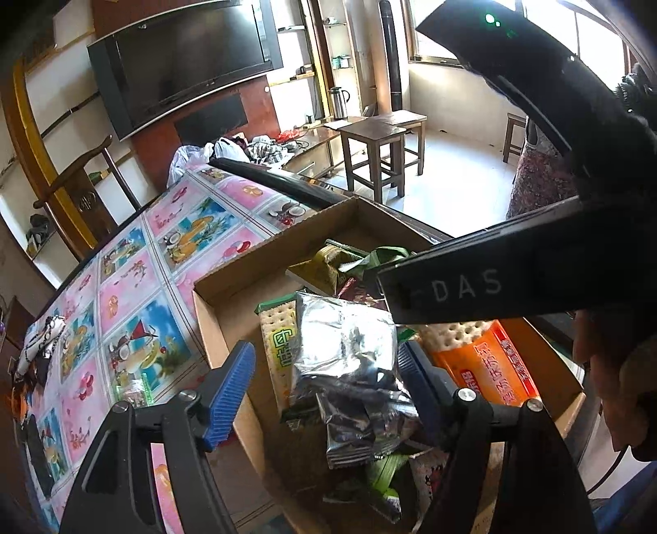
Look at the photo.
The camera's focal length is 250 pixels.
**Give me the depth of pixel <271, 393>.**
18.6 cm

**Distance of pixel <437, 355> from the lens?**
14.1 cm

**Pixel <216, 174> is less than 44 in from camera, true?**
yes

